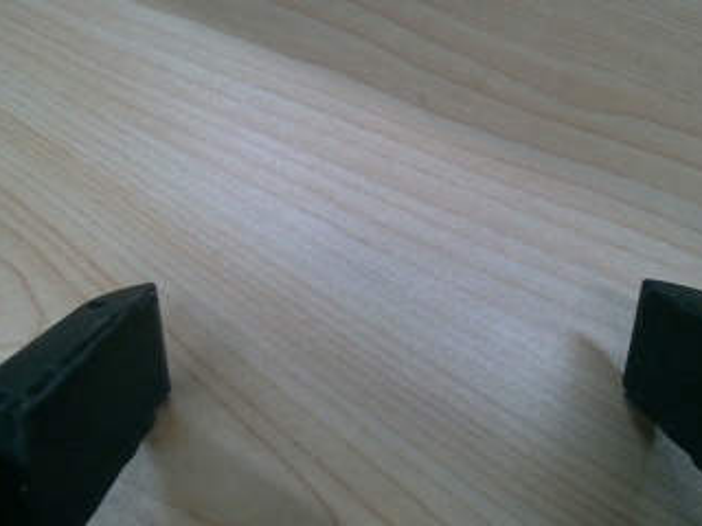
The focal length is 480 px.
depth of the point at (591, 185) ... 12.1 centimeters
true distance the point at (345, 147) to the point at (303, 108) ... 1.8 centimeters
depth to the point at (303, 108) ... 13.2 centimeters
